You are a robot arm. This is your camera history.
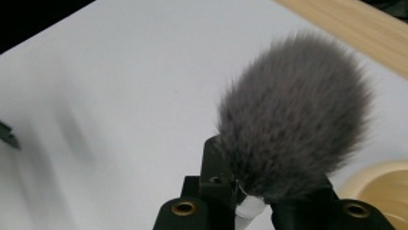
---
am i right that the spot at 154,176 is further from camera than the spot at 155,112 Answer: No.
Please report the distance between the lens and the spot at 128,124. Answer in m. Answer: 0.388 meters.
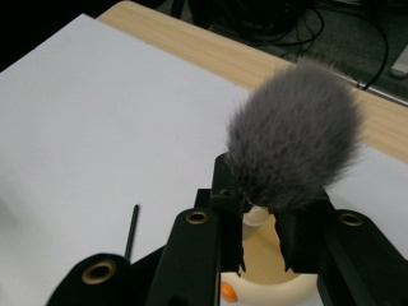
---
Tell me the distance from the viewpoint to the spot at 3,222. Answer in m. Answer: 0.375 meters.
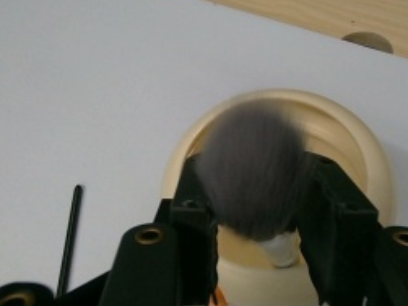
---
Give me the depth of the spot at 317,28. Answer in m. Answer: 0.329 meters.
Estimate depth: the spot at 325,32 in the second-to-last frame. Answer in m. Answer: 1.358 meters.
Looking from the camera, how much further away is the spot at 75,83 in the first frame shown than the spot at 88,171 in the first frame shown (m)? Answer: 0.094 meters.
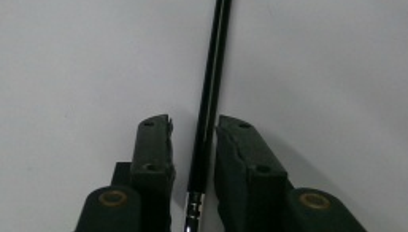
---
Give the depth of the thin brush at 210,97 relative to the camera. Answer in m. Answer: 0.120 meters.
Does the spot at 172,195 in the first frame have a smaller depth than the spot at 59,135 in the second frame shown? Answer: Yes.
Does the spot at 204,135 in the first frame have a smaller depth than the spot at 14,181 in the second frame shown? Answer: Yes.
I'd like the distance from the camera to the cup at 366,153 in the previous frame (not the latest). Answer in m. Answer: 0.139 meters.
